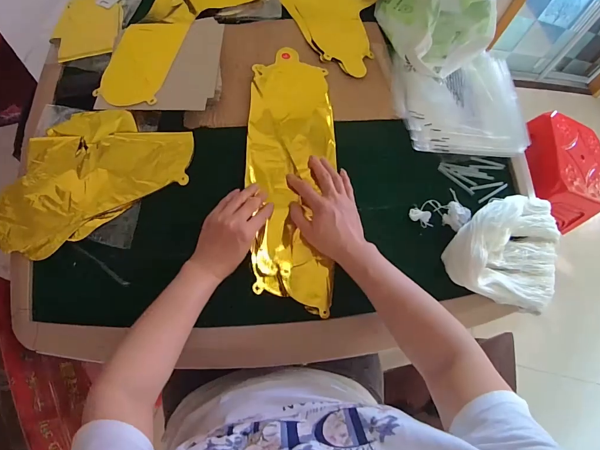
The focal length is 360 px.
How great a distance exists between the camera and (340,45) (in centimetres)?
61.8

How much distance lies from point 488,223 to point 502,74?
0.36 meters

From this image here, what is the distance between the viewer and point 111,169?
1.641 ft

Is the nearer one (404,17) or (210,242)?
(210,242)

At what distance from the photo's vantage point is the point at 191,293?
1.426ft

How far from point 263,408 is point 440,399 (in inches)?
7.75

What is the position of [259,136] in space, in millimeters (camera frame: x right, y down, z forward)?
(-62, -138, 550)

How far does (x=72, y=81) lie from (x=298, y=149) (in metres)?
1.02

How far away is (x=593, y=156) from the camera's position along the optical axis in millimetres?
947

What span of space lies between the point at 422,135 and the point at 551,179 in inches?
32.29

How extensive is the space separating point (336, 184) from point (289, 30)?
332mm

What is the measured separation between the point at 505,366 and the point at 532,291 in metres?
0.49

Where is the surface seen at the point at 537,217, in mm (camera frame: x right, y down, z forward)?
(427, -4, 547)

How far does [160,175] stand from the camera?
0.51m

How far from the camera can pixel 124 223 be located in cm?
49.0

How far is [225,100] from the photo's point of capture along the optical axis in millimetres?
566

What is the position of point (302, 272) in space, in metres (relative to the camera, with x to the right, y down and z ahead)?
(0.003, 0.067, 0.510)

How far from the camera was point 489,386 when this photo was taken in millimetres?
316

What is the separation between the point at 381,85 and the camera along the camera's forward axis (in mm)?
609
